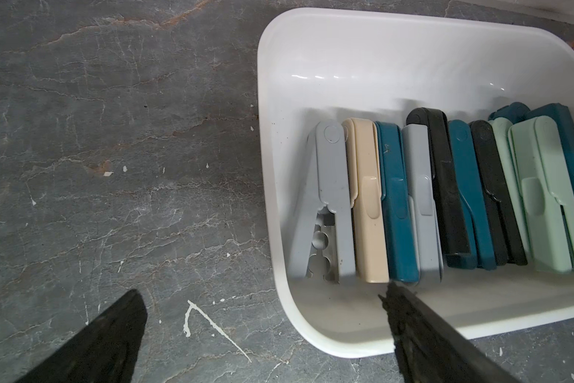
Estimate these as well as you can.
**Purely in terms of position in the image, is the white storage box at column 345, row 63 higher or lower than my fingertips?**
higher

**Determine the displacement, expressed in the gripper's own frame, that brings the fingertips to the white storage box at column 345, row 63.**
right by 85 millimetres; up by 60 millimetres; forward by 225 millimetres

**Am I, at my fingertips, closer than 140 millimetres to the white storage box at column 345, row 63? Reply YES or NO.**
NO

